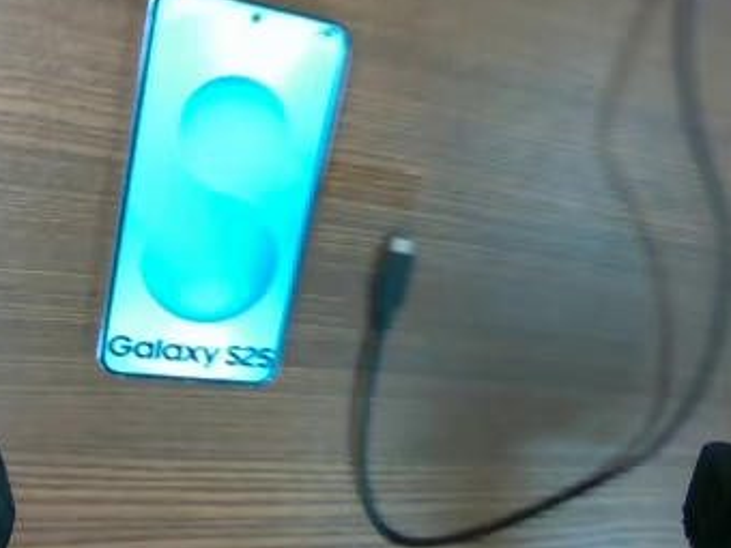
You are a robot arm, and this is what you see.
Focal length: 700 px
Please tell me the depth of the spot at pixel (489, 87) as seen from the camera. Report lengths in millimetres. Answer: approx. 287 mm
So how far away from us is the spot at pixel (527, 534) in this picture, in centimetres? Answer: approx. 38.3 cm
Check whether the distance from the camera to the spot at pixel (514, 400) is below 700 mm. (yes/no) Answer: yes
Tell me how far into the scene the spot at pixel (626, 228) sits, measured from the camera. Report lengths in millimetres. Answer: approx. 336 mm
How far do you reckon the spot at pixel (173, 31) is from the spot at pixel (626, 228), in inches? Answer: approx. 8.9 in
